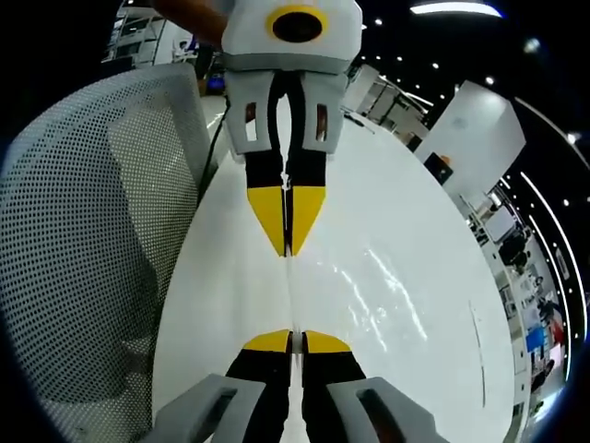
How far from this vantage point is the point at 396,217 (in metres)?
0.38

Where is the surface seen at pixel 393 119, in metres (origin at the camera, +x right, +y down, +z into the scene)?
(2.415, -2.832, 3.743)

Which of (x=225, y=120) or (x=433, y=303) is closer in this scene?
(x=225, y=120)

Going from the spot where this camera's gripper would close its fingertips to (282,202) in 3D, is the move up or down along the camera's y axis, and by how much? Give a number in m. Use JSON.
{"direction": "up", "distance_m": 0.077}

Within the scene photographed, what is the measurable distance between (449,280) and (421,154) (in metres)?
2.36

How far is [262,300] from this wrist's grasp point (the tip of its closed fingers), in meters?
0.06

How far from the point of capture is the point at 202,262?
0.17m

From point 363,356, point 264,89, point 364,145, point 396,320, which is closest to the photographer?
point 264,89

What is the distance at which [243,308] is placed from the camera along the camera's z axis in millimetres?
157

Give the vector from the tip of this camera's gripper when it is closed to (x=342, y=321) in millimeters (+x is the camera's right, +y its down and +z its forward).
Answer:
(38, 34, 57)

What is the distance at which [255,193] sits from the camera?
0.13 m

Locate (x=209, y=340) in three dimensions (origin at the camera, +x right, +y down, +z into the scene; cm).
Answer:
(-6.7, 8.3, 12.9)

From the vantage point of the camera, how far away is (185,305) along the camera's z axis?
137 millimetres

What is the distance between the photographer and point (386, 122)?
3.90 m

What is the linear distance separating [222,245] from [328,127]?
5.67 inches

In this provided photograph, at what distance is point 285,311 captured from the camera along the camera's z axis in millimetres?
171

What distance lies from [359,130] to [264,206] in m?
0.90

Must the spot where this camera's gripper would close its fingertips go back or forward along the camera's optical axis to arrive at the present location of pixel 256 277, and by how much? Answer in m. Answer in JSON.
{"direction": "forward", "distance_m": 0.053}

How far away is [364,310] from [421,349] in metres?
0.12

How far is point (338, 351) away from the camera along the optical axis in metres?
0.08

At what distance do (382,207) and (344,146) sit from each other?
25.6 cm

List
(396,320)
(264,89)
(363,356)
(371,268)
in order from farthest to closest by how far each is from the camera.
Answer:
(371,268) → (396,320) → (363,356) → (264,89)

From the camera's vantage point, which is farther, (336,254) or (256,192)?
(336,254)

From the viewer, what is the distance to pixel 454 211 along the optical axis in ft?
2.54

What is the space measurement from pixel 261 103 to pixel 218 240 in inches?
5.30

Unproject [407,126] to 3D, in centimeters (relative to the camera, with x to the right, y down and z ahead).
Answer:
(265.9, -254.0, 351.6)

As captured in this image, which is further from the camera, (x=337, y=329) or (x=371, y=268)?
(x=371, y=268)
